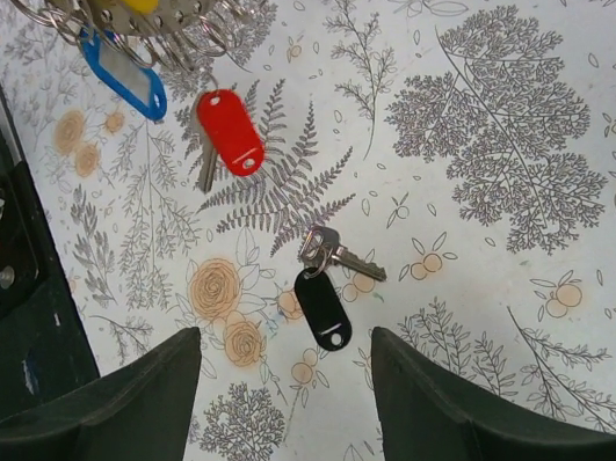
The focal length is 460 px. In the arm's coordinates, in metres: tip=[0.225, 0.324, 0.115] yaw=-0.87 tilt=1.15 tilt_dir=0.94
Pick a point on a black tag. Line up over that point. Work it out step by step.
Black tag: pixel (319, 302)
Spot straight below the gripper: (375, 353)
Offset right in the image ~ -0.029 m
Offset up in the image ~ 0.027 m
Image right, in the arm's axes = (cos(yaw), sin(yaw)) = (cos(-0.87), sin(-0.87)) = (0.645, -0.764)
Image up, in the arm's axes = (-sin(yaw), cos(yaw)) = (0.764, 0.645)
Move = offset right * image right + offset up * image up = -0.029 * (0.645, -0.764) + 0.027 * (0.764, 0.645) = (0.002, 0.040) m
Target = tip + move = (0.225, 0.324) + (0.002, 0.040) = (0.227, 0.364) m
Length of the move = sqrt(0.002**2 + 0.040**2) = 0.040 m
Lined up before the move (within 0.02 m)? 0.040 >= 0.02, so no
